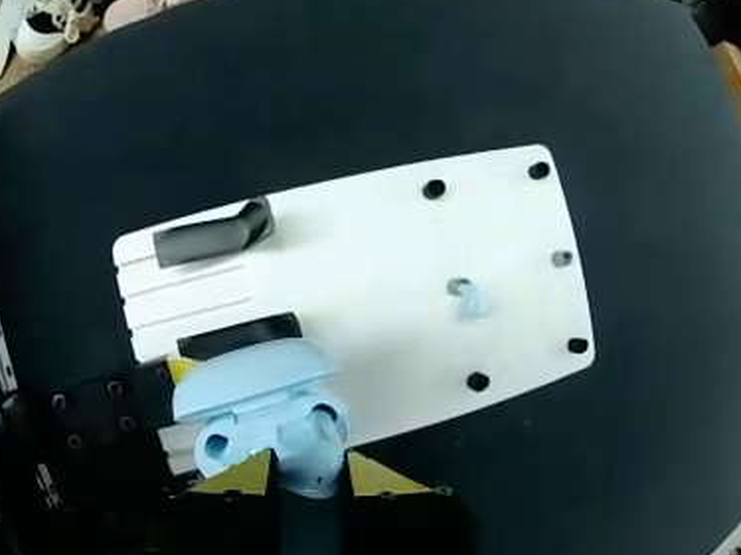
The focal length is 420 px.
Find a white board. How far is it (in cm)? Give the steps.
Pixel: (362, 255)
Endpoints: (332, 182), (386, 437)
Apparent span = √((386 − 332)² + (437 − 182)²) = 261 px
True span ≈ 15.8 cm
Depth = focal length × true span / apparent span = 420 × 15.8 / 261 = 25.4 cm
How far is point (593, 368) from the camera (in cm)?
25.3
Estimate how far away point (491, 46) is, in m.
0.25
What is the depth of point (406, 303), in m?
0.24
